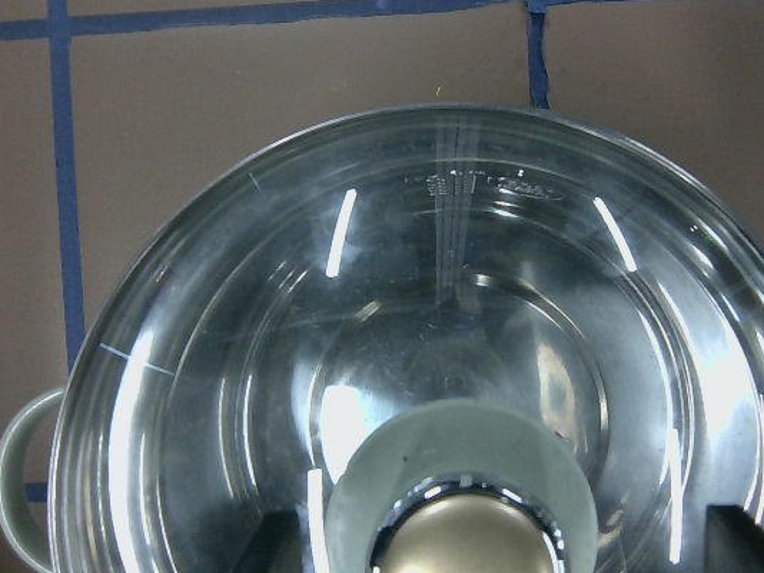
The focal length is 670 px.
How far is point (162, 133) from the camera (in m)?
0.34
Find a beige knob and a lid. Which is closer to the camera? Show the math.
Beige knob: pixel (468, 562), depth ≈ 14.3 cm
Lid: pixel (395, 260), depth ≈ 27.8 cm
Comparison: 14.3 < 27.8
Closer to the camera: beige knob
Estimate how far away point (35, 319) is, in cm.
34.1
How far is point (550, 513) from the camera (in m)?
0.15
